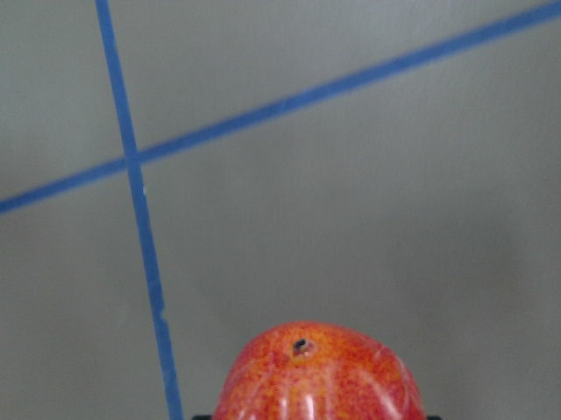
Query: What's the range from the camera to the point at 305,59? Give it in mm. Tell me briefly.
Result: 242 millimeters or so.
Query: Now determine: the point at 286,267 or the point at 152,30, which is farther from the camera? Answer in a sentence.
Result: The point at 152,30 is the more distant one.
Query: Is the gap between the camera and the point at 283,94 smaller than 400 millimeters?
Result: yes
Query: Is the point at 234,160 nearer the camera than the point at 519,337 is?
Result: no
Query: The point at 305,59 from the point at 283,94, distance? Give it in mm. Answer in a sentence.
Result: It's about 25 millimeters.
